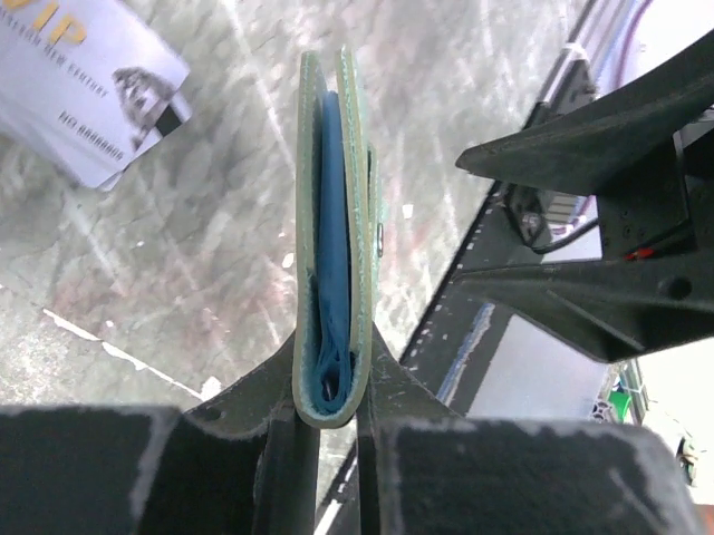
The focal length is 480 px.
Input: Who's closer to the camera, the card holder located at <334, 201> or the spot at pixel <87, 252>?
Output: the card holder located at <334, 201>
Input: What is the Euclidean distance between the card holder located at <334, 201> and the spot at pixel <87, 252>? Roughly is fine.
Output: about 6 inches
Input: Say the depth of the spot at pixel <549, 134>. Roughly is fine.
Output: about 8 inches
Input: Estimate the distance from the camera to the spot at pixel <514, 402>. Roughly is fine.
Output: about 21 inches
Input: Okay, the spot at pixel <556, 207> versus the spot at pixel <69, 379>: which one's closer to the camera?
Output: the spot at pixel <69, 379>
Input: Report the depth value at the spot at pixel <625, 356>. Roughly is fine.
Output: about 8 inches
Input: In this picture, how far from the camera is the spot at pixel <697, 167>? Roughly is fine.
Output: about 8 inches
